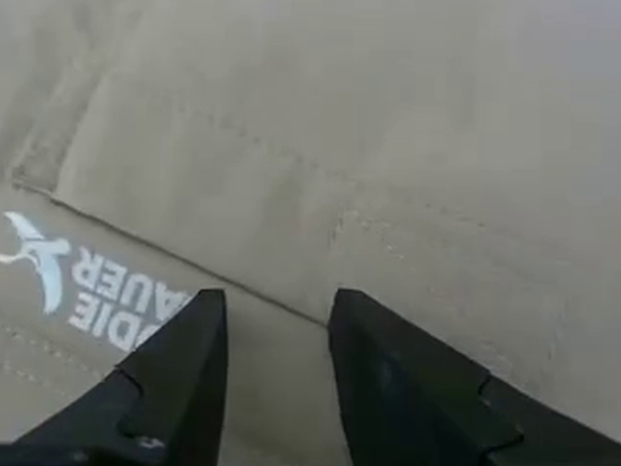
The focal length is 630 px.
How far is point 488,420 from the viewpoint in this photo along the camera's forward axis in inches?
2.63

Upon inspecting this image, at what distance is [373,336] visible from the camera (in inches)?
3.42

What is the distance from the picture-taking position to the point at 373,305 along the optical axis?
0.099 m

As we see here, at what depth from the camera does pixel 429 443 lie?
0.070 metres

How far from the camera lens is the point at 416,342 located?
0.282 ft

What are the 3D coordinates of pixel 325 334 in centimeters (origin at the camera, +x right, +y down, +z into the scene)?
(0.2, 1.9, 11.9)

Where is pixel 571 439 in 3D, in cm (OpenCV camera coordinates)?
(2.4, 1.9, 6.4)

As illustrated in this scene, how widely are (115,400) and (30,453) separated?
3.1 centimetres

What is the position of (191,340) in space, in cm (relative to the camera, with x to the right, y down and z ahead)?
(-1.6, 1.4, 8.1)

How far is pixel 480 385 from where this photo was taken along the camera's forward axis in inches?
2.94

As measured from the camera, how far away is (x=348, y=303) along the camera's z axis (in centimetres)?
10.0

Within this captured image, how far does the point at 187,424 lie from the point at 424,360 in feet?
0.102

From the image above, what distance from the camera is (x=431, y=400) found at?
0.070 metres

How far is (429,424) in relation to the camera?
2.76 inches
